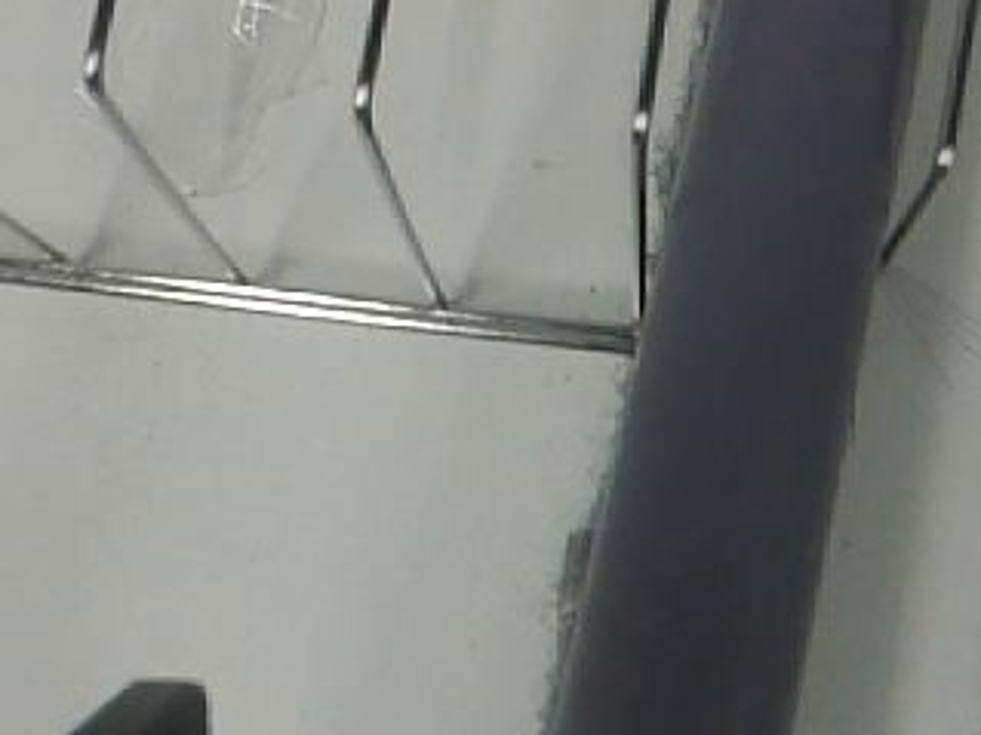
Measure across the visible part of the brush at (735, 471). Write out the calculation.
Real size ≈ 2.8 cm
Opposite edges: (616, 449), (834, 490)
Size in pixels = √((834 − 616)² + (490 − 449)²) = 222 px
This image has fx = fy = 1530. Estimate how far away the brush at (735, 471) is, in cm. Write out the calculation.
Distance from the camera = focal length × real size / size in pixels = 1530 × 2.8 / 222 = 19.3 cm
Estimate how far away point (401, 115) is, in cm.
31.0
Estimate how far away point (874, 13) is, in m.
0.207
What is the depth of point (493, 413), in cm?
30.1
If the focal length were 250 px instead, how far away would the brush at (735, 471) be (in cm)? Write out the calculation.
Distance from the camera = focal length × real size / size in pixels = 250 × 2.8 / 222 = 3.2 cm
